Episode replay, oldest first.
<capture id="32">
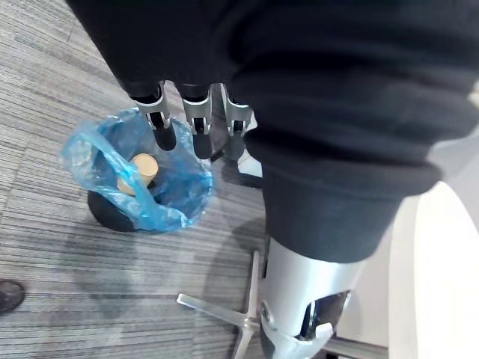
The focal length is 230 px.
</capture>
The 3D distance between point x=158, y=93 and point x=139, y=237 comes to 54.4 cm.
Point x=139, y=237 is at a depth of 58.5 cm.
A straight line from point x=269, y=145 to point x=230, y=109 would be 7.9 cm long.
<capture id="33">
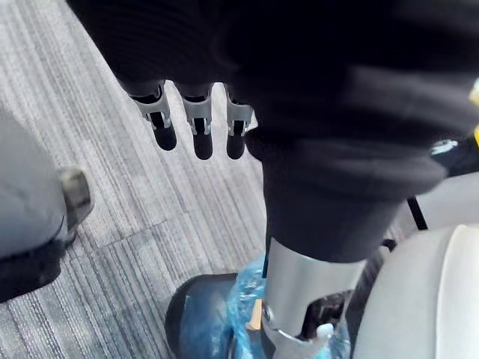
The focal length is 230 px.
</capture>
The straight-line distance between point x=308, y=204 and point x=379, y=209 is 1.9 cm.
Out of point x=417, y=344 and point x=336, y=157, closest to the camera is point x=336, y=157.
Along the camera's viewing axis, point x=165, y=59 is 7.1 cm out.
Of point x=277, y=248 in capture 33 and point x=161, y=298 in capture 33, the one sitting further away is point x=161, y=298 in capture 33.
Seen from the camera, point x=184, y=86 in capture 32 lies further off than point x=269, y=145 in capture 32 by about 3.7 cm.
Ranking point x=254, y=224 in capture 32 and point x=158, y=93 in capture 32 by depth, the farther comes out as point x=254, y=224 in capture 32.
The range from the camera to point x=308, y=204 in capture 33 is 6.6 cm.
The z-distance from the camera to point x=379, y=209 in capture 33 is 6.4 cm.
